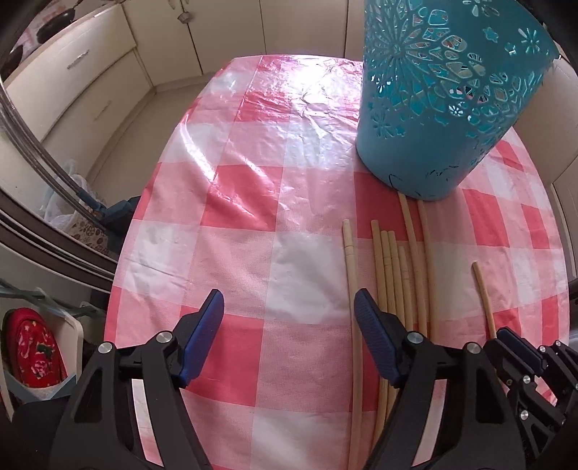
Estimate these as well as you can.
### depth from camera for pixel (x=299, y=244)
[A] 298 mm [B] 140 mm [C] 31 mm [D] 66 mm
[B] 140 mm

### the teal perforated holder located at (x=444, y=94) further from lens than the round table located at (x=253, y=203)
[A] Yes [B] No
[B] No

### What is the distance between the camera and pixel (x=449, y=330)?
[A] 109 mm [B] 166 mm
[A] 109 mm

